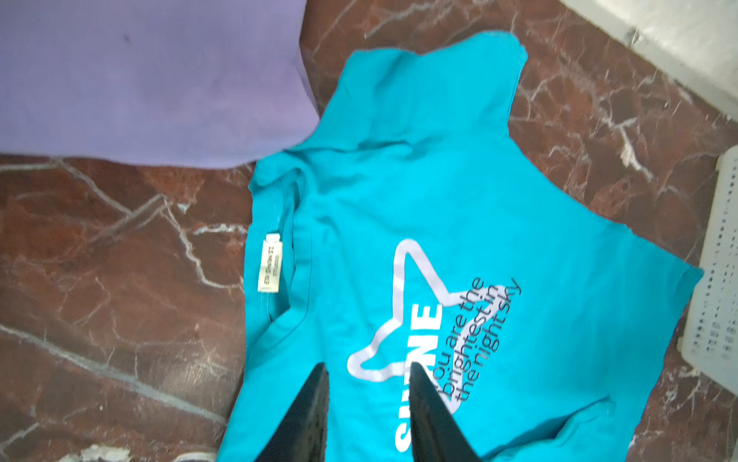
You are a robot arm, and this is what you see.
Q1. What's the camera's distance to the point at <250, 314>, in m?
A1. 0.215

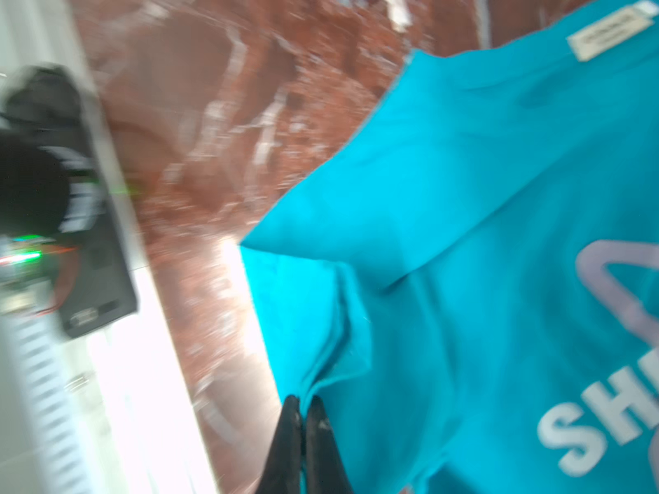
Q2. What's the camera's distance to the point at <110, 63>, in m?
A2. 0.205

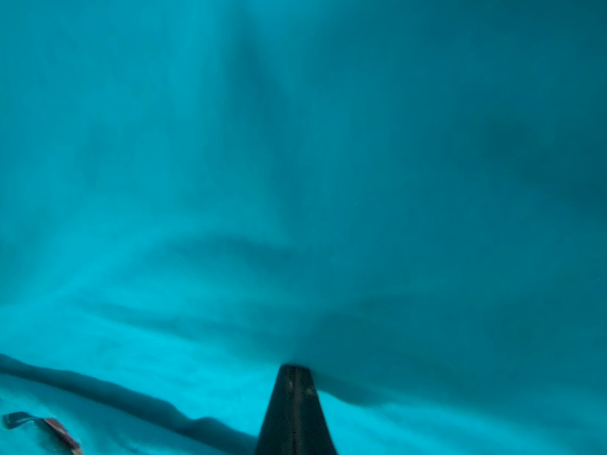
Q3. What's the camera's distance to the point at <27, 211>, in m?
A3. 0.077

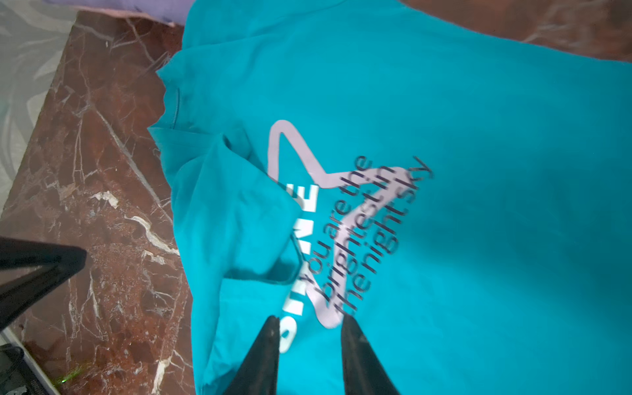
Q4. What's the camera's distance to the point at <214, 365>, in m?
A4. 0.190

